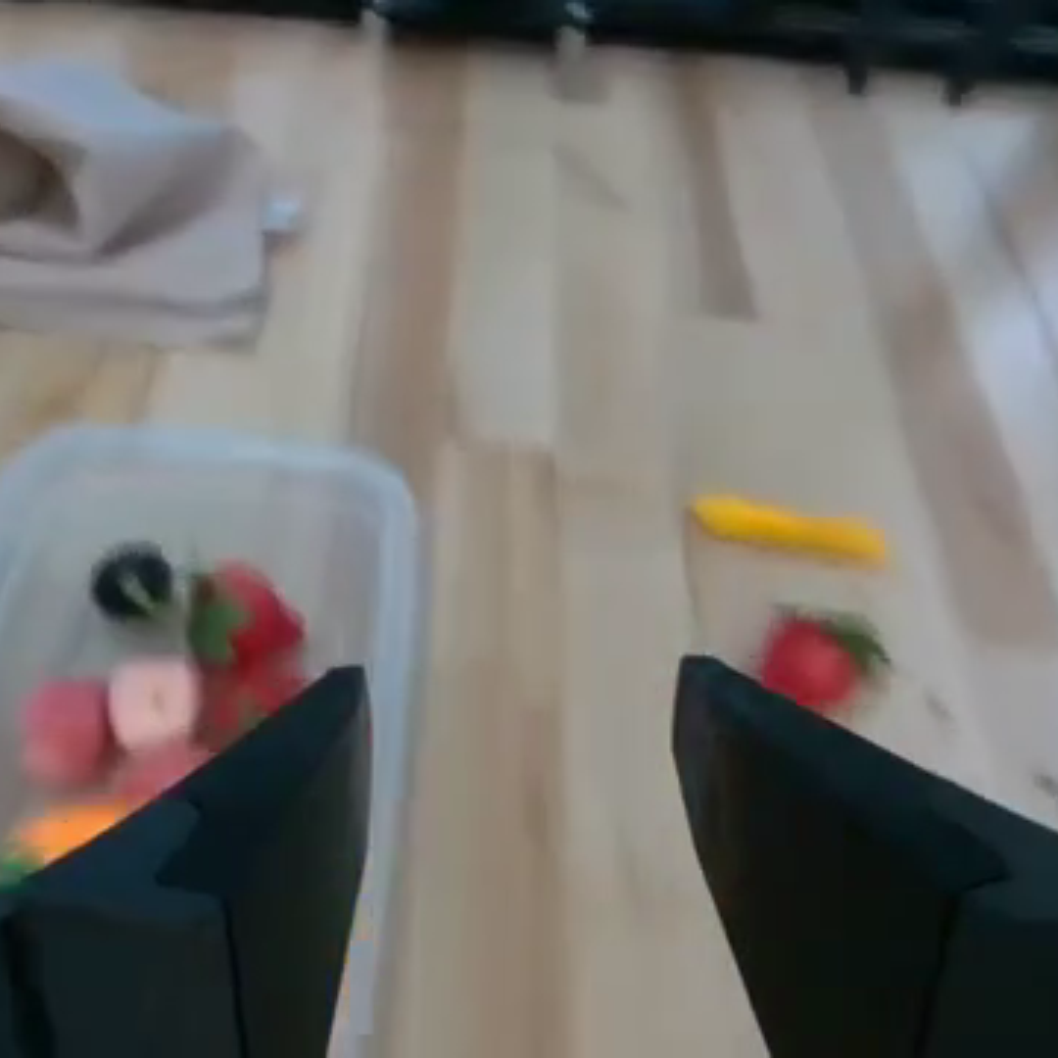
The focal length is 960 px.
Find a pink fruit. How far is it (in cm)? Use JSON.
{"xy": [63, 709], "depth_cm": 26.1}
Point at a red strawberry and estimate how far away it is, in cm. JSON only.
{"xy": [821, 656], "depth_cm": 28.3}
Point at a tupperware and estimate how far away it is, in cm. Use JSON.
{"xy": [298, 509], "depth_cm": 33.8}
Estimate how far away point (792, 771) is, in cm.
7.7
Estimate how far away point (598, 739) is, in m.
0.294
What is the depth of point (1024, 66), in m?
0.534
